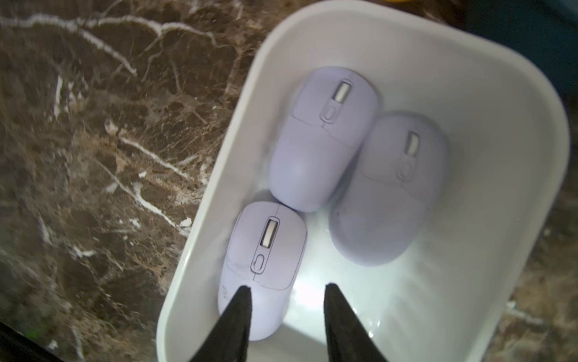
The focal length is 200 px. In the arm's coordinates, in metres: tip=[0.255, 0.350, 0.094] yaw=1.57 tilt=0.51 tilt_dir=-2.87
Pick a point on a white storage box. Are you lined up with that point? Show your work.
White storage box: pixel (428, 302)
Going straight down, the gripper lands at: (300, 253)
Error right in the image: about 0.091 m
Error up in the image: about -0.029 m
Image right, in the arm's axes = (cos(yaw), sin(yaw)) = (cos(1.57), sin(1.57)) = (0.001, 1.000)
Image up, in the arm's axes = (-sin(yaw), cos(yaw)) = (-1.000, 0.001)
Move = error right * image right + error up * image up = 0.091 * (0.001, 1.000) + (-0.029) * (-1.000, 0.001) = (0.029, 0.091) m
New position = tip + move = (0.255, 0.350) + (0.029, 0.091) = (0.284, 0.441) m
Distance to move = sqrt(0.029^2 + 0.091^2) = 0.096 m
Lined up (within 0.02 m)? 0.096 >= 0.02, so no
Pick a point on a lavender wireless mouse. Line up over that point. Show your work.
Lavender wireless mouse: pixel (328, 123)
Going straight down, the gripper lands at: (300, 253)
Error right in the image: about 0.021 m
Error up in the image: about 0.088 m
Image right, in the arm's axes = (cos(yaw), sin(yaw)) = (cos(1.57), sin(1.57)) = (0.001, 1.000)
Image up, in the arm's axes = (-sin(yaw), cos(yaw)) = (-1.000, 0.001)
Move = error right * image right + error up * image up = 0.021 * (0.001, 1.000) + 0.088 * (-1.000, 0.001) = (-0.088, 0.021) m
New position = tip + move = (0.255, 0.350) + (-0.088, 0.021) = (0.167, 0.371) m
Distance to move = sqrt((-0.088)^2 + 0.021^2) = 0.090 m
Lined up already (within 0.02 m)? 0.090 >= 0.02, so no
